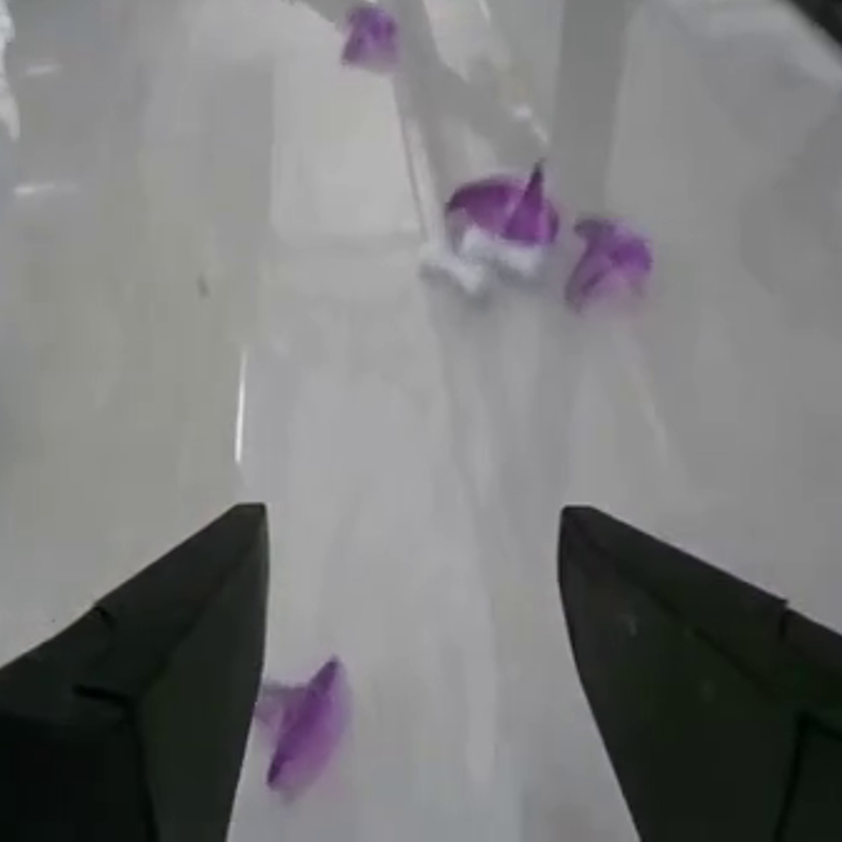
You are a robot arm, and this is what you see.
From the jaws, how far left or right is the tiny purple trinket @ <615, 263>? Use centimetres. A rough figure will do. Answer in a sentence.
The arm's lateral step to align the jaws with the tiny purple trinket @ <615, 263> is 6 centimetres right.

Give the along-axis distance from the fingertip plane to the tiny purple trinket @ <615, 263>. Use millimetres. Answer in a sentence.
Only counting the approach direction, the tiny purple trinket @ <615, 263> is forward of the fingertip plane by 123 millimetres.

